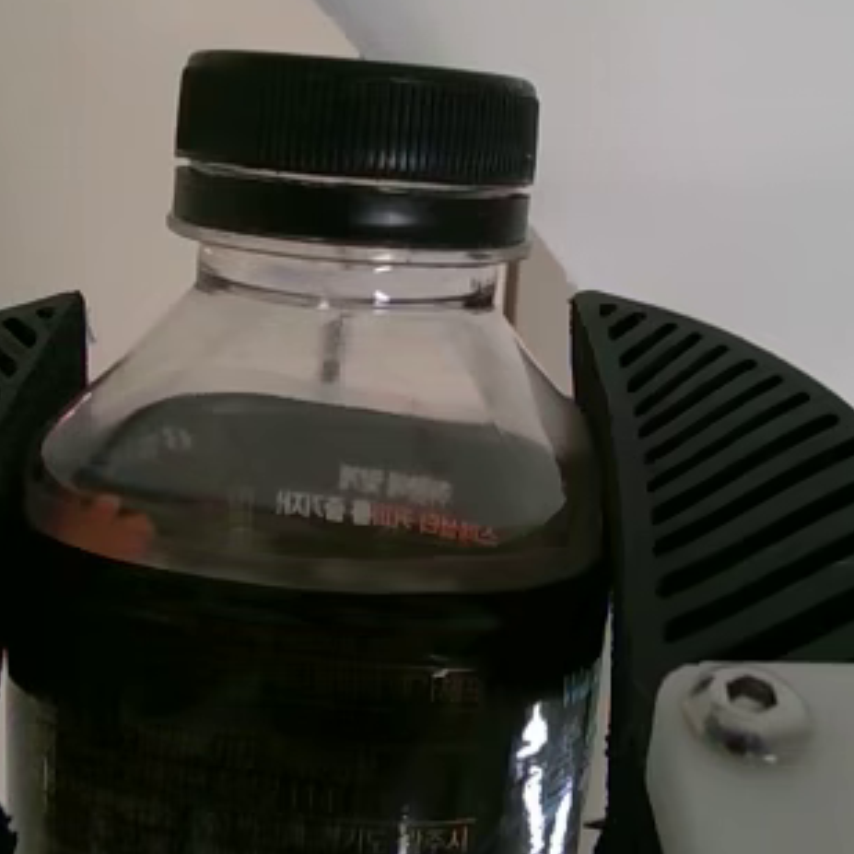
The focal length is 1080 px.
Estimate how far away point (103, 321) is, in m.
0.482
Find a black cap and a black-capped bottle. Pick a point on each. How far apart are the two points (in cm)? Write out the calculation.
Black cap: at (368, 153), depth ≈ 10.0 cm
Black-capped bottle: at (313, 650), depth ≈ 8.6 cm
Offset in the image plane ≈ 4.2 cm
Depth offset = 10.0 - 8.6 = 1.4 cm
Straight-line distance = √(offset in the image plane² + depth offset²) = √(4.2² + 1.4²) = 4.4 cm
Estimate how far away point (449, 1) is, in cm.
64.8
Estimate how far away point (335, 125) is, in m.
0.100
